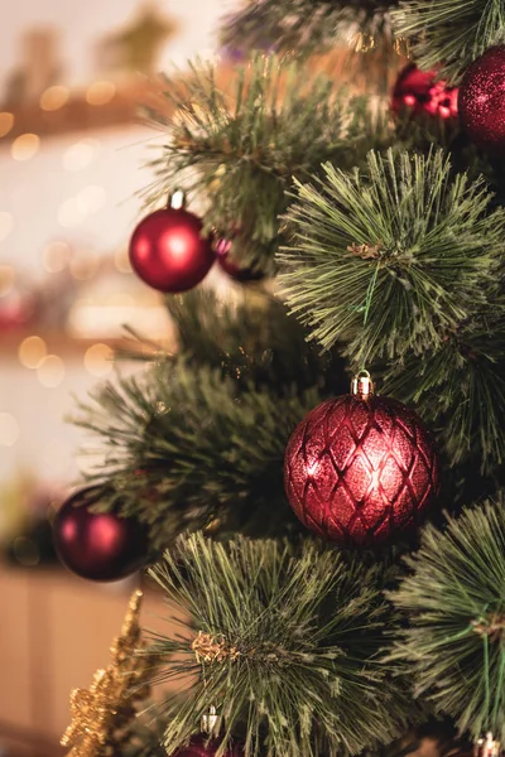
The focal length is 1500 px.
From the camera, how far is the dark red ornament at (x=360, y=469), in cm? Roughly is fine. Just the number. 76
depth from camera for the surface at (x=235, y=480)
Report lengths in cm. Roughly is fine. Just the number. 93
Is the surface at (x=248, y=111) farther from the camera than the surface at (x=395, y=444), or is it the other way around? surface at (x=248, y=111)
